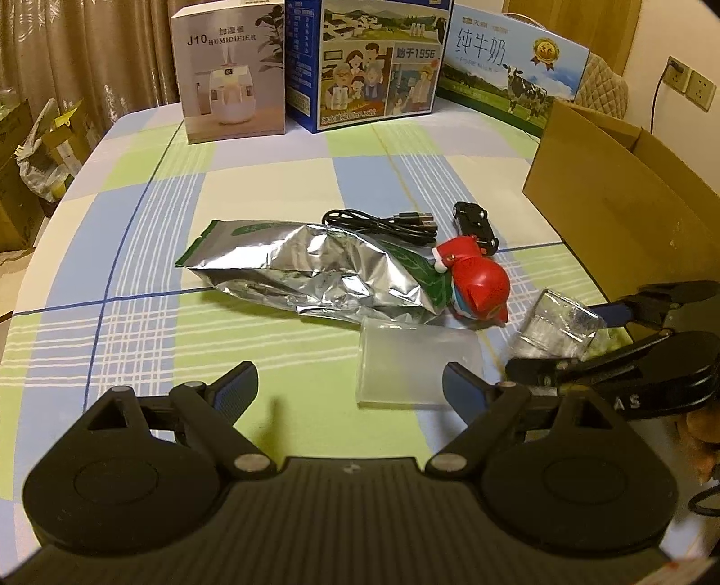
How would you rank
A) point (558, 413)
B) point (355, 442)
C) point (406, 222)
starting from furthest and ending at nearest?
point (406, 222) → point (355, 442) → point (558, 413)

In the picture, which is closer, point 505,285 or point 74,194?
point 505,285

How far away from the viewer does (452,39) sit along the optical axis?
0.47 m

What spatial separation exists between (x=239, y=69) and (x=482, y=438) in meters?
0.41

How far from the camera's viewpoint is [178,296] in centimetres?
23.1

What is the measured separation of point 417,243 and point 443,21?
0.36 metres

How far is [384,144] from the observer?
0.40 meters

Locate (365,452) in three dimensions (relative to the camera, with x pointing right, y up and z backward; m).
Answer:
(0.007, -0.093, -0.172)

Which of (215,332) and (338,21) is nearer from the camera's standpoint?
(215,332)

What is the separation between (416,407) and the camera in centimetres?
19.2

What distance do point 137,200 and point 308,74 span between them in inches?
9.84

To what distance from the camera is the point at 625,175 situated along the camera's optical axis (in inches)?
8.20

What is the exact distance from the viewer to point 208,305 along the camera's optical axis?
0.23 metres

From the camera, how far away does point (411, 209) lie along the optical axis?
0.32m

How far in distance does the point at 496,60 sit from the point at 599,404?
0.59m

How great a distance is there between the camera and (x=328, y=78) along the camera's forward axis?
1.172 ft

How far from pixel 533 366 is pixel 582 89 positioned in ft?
2.62

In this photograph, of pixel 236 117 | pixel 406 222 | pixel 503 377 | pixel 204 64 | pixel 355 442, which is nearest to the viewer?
pixel 355 442

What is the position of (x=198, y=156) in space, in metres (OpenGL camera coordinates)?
(-0.188, 0.158, -0.361)

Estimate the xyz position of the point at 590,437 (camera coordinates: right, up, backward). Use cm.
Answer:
(5.5, -3.5, -5.7)

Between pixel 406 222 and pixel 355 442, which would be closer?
pixel 355 442

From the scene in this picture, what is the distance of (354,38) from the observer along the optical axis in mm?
329

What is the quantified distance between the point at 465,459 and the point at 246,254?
0.19m
